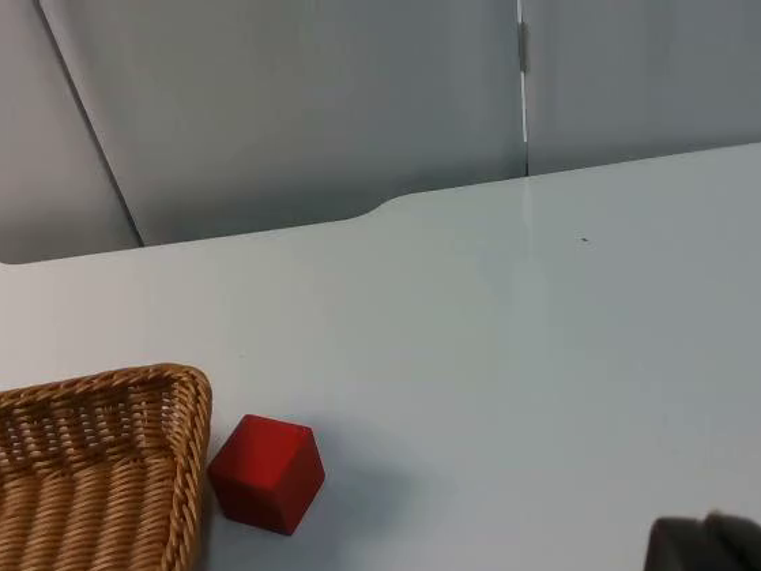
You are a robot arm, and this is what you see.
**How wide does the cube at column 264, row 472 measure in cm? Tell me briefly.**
7.3 centimeters, roughly.

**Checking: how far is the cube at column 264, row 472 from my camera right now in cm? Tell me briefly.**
Around 49.1 centimeters.

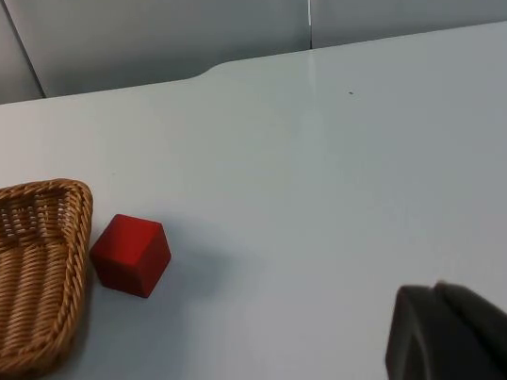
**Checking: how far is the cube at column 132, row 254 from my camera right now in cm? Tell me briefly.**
Around 49.1 centimeters.

